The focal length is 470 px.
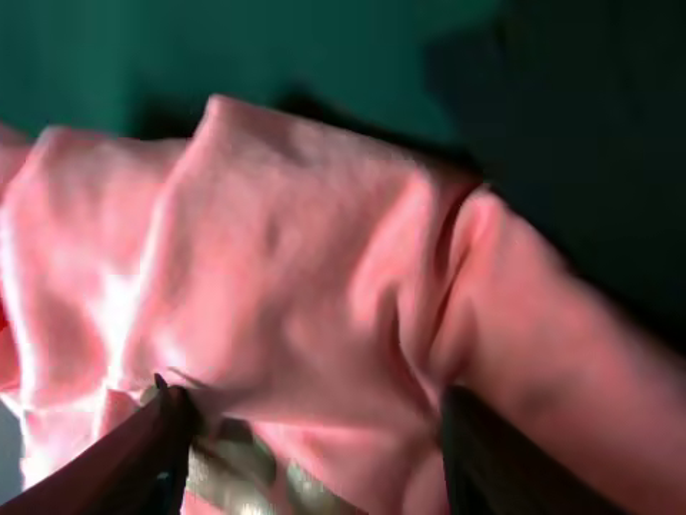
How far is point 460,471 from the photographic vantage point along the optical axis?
8.6cm

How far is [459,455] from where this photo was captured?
0.281 feet

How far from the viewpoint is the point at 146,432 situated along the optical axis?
2.80 inches

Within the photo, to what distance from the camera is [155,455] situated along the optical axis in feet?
0.23

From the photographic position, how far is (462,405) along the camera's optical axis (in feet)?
0.28

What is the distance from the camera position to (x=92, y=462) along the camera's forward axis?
0.06 meters

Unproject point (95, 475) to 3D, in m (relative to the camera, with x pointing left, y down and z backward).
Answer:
(0.032, 0.028, -0.058)

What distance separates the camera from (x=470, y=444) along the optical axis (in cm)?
7.9

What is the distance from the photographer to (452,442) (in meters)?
0.09

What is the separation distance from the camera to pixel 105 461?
0.06 metres
